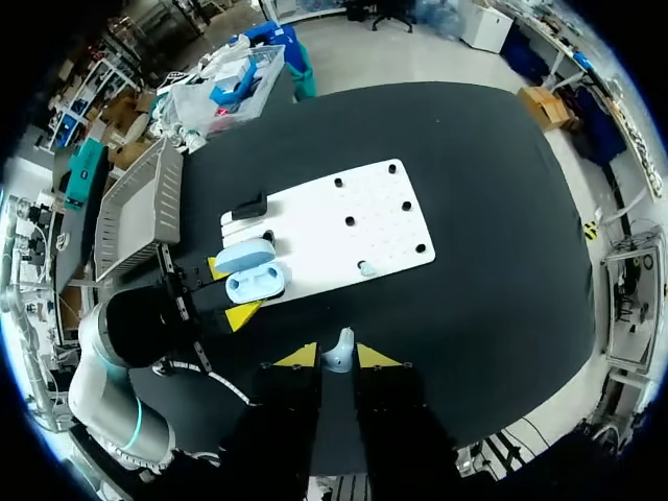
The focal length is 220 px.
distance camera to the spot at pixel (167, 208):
12.3 in
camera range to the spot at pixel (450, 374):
10.3 in
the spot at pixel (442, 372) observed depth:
10.4 in
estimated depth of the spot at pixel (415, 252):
11.0 in
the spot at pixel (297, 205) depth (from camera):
12.1 in
